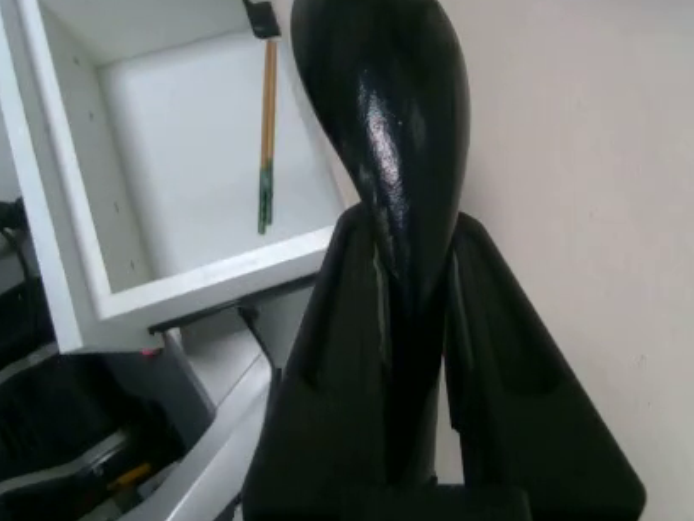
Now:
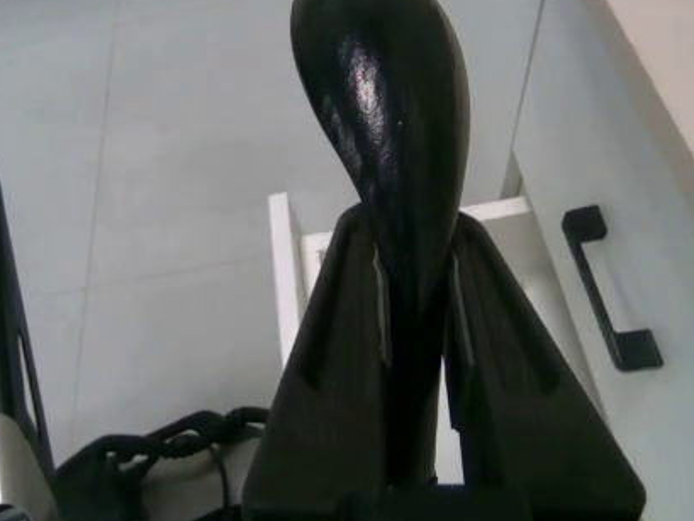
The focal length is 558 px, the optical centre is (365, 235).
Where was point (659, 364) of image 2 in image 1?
[277, 30]
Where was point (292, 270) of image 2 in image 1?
out of view
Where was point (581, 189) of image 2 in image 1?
out of view
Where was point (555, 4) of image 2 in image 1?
out of view
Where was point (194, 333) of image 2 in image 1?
out of view
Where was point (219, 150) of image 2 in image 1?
out of view
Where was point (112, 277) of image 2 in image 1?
out of view
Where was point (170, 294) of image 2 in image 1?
out of view
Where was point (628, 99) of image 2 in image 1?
out of view
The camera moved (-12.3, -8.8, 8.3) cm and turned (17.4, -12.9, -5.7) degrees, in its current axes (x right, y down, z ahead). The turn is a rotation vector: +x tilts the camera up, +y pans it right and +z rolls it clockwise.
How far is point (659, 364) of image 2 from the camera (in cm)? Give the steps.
Same point in image 1: (277, 30)
Lens distortion: small
With the camera's turn undone = (277, 30) rotated by (-17.4, 12.9, 5.7) degrees = (417, 208)
Parallax in x = 417 - 659 = -242 px
Pixels from centre = 417 - 365 = 52 px
Depth = (focal length * move right - pixels from centre * move ahead) / parallax = (558 * (-12.3) - 52 * 8.3) / (-242) = (-6863.4 - 431.6) / (-242) = -7295 / (-242) = 30.1 cm
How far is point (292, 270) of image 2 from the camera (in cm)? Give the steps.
Same point in image 1: out of view, so can't triangulate
Depth ≈ 49.3 cm
